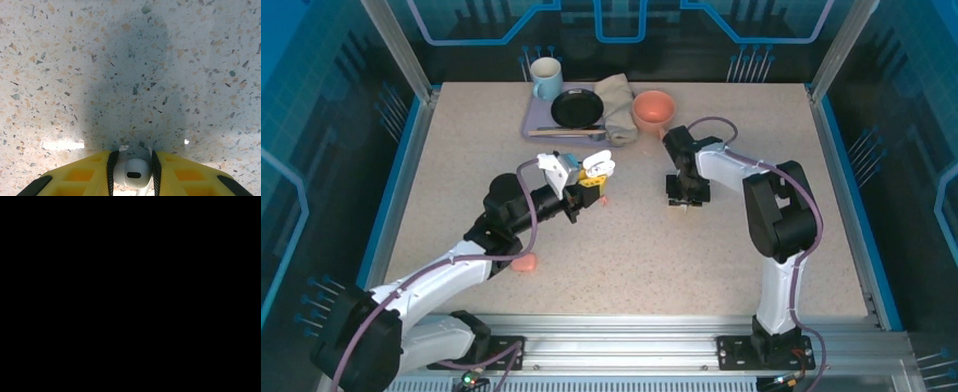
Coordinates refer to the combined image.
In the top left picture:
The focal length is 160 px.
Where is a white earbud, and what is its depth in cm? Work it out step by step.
Position in the image: (132, 173)
Endpoints: (115, 165), (150, 182)
Apparent size = √((150 - 115)² + (182 - 165)²) = 39 px
Actual size ≈ 2.1 cm
Depth = focal length · actual size / apparent size = 160 · 2.1 / 39 = 8.6 cm
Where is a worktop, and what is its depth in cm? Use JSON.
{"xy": [122, 61], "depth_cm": 7.6}
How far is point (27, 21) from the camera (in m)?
0.071
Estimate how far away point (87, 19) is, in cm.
7.0
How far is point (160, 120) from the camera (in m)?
0.085
